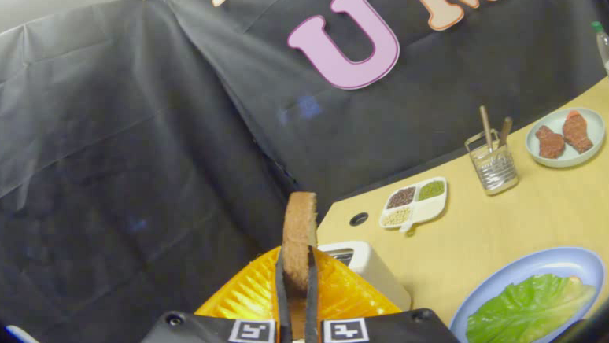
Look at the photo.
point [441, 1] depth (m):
0.499
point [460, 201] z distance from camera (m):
0.476
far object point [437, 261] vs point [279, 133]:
point [279, 133]
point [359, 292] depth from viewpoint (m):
0.100
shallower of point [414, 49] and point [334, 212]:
point [414, 49]
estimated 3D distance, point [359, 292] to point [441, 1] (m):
0.811
